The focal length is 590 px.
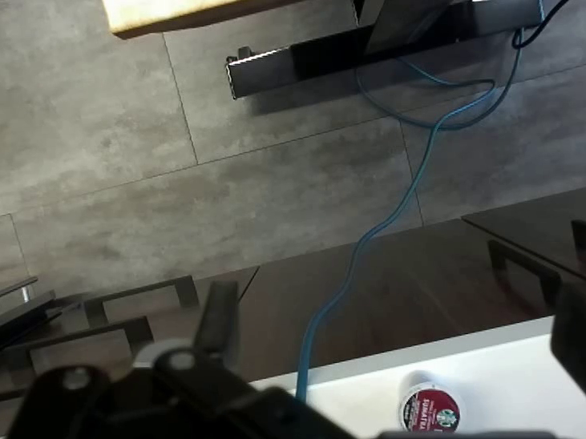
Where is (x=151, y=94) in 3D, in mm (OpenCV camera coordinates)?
(-322, -284, 1345)

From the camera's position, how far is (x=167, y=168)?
1361 millimetres

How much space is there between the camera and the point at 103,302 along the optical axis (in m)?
1.180

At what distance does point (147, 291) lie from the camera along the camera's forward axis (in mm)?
1214

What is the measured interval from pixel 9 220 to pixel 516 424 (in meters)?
1.272

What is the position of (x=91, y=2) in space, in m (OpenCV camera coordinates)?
(-0.453, -0.489, 1.334)

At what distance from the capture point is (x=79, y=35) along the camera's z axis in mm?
1342

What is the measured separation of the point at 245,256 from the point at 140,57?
0.513 meters

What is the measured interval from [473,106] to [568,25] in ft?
0.836

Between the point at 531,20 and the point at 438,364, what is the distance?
96.7cm

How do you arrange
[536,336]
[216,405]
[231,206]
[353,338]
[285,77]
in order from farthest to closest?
1. [231,206]
2. [285,77]
3. [353,338]
4. [536,336]
5. [216,405]

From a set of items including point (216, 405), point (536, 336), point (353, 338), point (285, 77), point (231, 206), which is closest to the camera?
point (216, 405)

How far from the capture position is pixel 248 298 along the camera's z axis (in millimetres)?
968

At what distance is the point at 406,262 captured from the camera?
94.1cm

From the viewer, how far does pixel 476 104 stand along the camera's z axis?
1308 millimetres

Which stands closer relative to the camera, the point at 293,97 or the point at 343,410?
the point at 343,410

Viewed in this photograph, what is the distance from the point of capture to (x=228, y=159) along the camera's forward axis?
1350 millimetres

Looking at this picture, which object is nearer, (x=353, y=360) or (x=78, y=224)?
(x=353, y=360)

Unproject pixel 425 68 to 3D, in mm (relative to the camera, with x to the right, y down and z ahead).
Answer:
(289, -331, 1305)

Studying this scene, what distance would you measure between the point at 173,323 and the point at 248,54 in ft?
1.975

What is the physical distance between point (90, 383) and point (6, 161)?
56.56 inches

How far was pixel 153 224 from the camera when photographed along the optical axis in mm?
1377

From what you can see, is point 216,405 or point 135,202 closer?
point 216,405
